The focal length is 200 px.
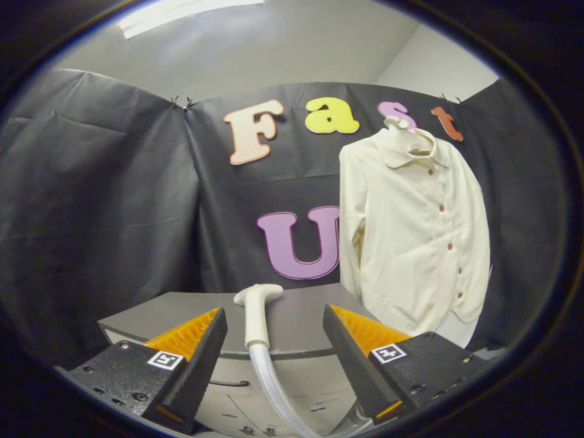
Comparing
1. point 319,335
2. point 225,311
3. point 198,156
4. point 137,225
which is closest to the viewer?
point 319,335

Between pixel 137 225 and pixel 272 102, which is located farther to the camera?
pixel 272 102

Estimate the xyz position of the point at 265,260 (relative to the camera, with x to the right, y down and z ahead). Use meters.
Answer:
(-0.100, 0.182, 0.741)

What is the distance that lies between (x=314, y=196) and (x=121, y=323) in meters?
0.74

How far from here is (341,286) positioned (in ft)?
1.49

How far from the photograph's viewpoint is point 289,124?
2.455 feet

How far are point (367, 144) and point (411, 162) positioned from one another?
11.5 cm

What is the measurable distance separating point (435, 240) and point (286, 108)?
0.80 metres

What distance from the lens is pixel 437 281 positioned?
329 mm

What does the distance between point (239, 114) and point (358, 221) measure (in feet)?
2.37

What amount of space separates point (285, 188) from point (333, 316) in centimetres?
65.2

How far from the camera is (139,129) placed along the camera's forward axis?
1.654 ft

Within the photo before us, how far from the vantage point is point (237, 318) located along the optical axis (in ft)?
1.04

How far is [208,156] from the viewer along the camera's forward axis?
2.315 feet

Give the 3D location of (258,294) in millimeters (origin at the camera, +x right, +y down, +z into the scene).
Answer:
(-60, 161, 345)

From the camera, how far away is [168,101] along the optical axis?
0.63 metres

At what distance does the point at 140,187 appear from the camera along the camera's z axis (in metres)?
0.51

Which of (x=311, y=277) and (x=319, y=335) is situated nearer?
(x=319, y=335)

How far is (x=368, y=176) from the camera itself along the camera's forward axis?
39.3 centimetres

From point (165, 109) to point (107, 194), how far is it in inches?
20.72

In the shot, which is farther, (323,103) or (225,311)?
(323,103)

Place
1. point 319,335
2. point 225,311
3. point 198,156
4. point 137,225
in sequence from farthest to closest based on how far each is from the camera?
1. point 198,156
2. point 137,225
3. point 225,311
4. point 319,335

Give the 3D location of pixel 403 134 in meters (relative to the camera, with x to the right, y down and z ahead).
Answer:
(0.283, -0.244, 0.403)
